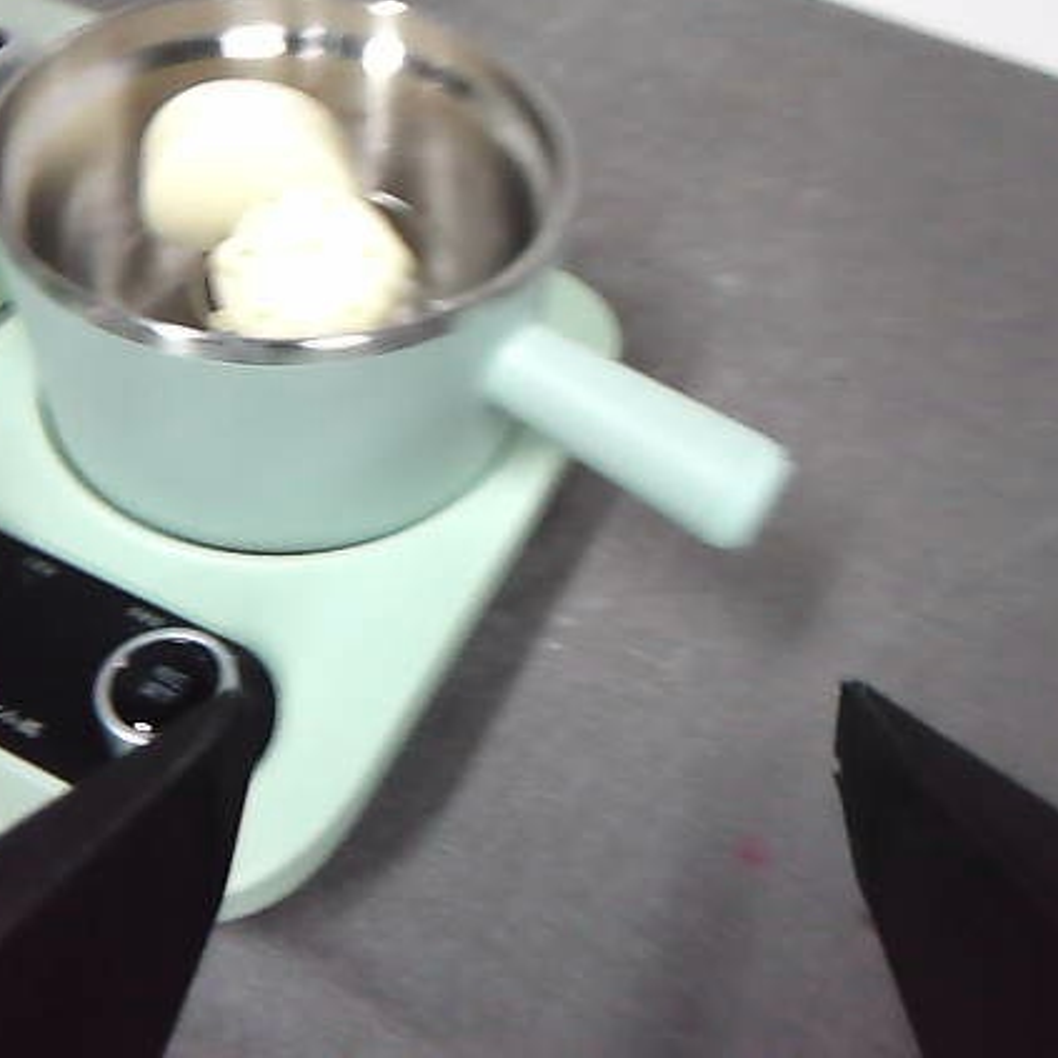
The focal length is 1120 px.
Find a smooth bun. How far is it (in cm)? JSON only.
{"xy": [236, 143], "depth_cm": 33.2}
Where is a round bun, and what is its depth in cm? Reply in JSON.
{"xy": [313, 261], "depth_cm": 31.2}
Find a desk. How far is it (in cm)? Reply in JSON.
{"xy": [974, 361], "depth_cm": 50.7}
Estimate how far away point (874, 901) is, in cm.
11.1
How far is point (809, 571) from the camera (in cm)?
42.0
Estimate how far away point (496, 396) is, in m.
0.308
